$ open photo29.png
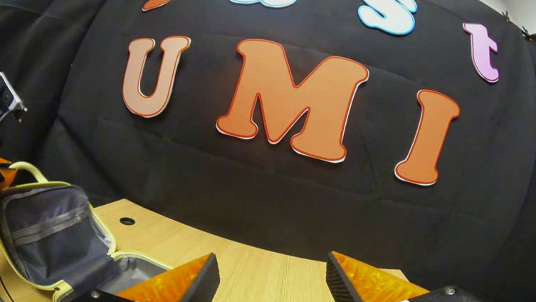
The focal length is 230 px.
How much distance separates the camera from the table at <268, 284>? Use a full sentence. The table at <268, 284> appears at a camera distance of 51.6 cm.
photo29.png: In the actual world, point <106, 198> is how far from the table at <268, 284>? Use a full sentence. The actual distance between point <106, 198> and the table at <268, 284> is close to 75.6 cm.
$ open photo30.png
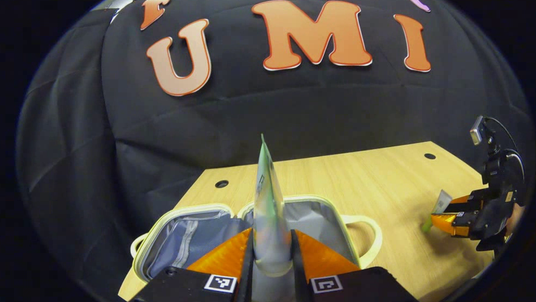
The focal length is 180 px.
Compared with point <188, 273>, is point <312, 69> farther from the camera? Yep.
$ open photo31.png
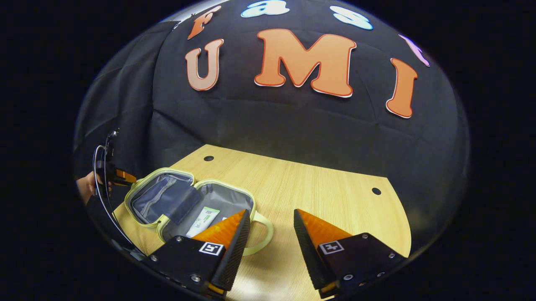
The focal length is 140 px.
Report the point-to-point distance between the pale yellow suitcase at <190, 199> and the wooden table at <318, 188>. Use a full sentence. From the pale yellow suitcase at <190, 199> to the wooden table at <318, 188> it is 46.3 cm.
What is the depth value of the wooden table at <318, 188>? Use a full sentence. Measured from the camera, the wooden table at <318, 188> is 50.5 cm away.
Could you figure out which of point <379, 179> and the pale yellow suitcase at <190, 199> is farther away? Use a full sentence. Comparing how far point <379, 179> and the pale yellow suitcase at <190, 199> are from the camera, the farther is point <379, 179>.
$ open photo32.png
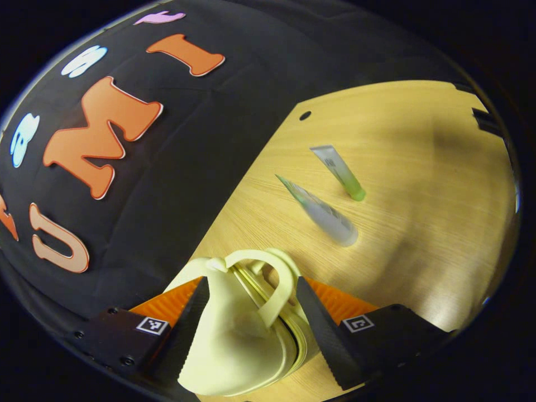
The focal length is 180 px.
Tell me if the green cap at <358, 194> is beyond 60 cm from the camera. Nope.
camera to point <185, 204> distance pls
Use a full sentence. The camera sees point <185, 204> at a depth of 56.4 cm.
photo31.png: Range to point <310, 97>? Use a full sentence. The camera sees point <310, 97> at a depth of 44.9 cm.
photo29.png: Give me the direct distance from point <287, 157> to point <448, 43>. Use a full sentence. In the real scene, point <287, 157> and point <448, 43> are separated by 68.7 cm, point to point.
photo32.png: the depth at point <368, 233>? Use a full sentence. From the lens, point <368, 233> is about 22.6 cm away.
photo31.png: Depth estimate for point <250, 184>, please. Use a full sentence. Point <250, 184> lies at roughly 50.6 cm from the camera.
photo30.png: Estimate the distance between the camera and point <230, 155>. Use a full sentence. Looking through the camera, point <230, 155> is about 72.4 cm away.
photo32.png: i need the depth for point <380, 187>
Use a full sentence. The camera is separated from point <380, 187> by 24.6 cm.
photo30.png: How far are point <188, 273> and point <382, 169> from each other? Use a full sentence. A string stretched from point <188, 273> to point <382, 169> would measure 66.3 cm.
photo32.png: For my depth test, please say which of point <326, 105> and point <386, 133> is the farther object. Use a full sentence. Of point <326, 105> and point <386, 133>, the one farther from the camera is point <326, 105>.
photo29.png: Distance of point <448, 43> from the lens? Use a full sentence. The scene depth at point <448, 43> is 48.1 cm.
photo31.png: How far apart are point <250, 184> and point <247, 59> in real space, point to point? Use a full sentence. In the real scene, point <250, 184> and point <247, 59> are separated by 58.8 cm, point to point.
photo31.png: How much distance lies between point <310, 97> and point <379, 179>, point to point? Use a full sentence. The 3D distance between point <310, 97> and point <379, 179> comes to 59.2 cm.
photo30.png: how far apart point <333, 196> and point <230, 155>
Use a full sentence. The actual distance between point <333, 196> and point <230, 155> is close to 44.8 cm.
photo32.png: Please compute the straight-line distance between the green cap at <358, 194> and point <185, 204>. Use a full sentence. The real-world distance between the green cap at <358, 194> and point <185, 204> is approximately 52.7 cm.
